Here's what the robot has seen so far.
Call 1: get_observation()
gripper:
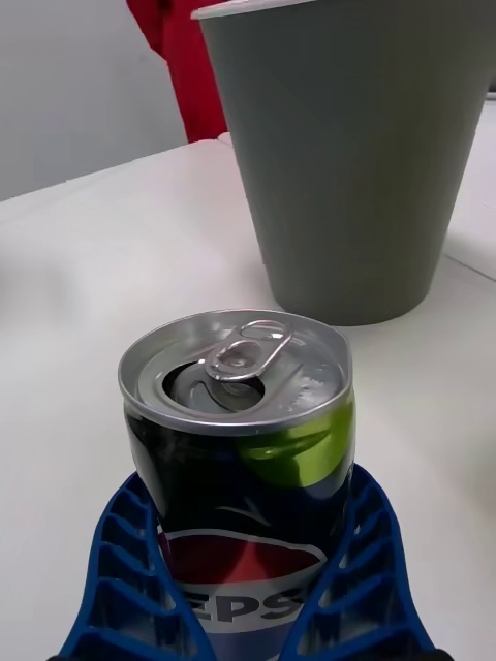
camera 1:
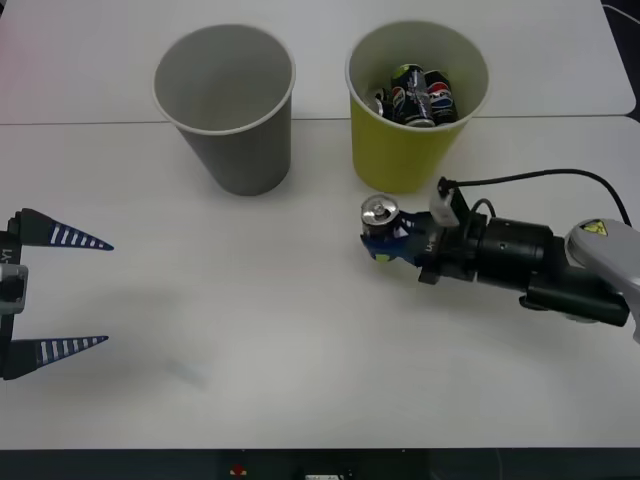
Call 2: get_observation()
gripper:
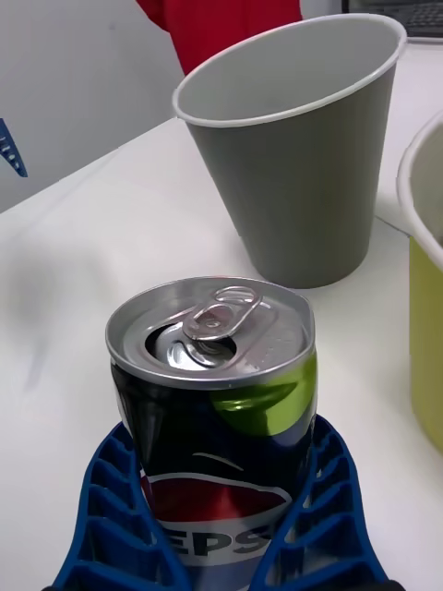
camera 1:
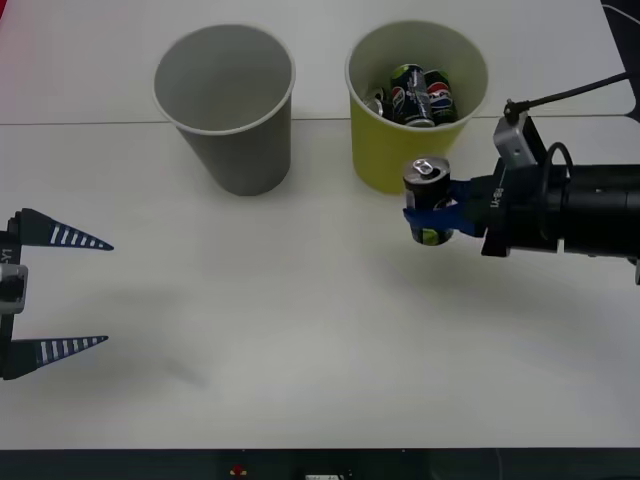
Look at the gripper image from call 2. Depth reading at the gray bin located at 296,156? Roughly 0.295 m
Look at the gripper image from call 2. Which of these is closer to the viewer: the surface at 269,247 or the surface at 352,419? The surface at 352,419
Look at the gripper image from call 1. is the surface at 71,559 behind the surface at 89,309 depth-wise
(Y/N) N
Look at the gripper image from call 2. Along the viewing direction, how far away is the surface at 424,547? Roughly 0.260 m
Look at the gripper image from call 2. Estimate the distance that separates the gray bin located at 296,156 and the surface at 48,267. Roughly 0.491 m
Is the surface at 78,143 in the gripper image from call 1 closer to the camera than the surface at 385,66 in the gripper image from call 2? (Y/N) N
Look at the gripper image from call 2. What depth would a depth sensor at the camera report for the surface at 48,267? Roughly 0.625 m
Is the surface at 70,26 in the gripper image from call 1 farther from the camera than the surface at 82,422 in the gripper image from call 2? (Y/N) Y
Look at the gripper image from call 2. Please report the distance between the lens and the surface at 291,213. Roughly 0.350 m
